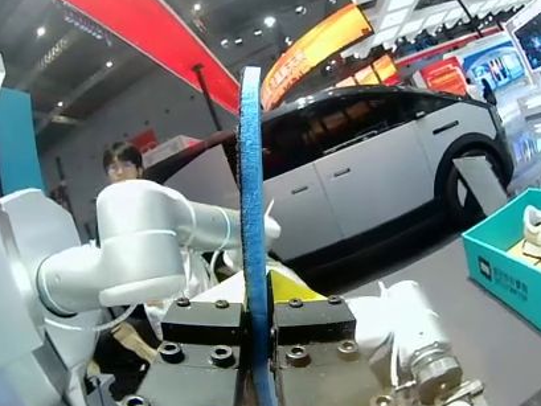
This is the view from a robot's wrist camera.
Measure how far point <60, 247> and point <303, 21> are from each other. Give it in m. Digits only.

7.14

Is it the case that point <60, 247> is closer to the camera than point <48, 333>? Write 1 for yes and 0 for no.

0

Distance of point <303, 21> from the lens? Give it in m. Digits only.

5.83

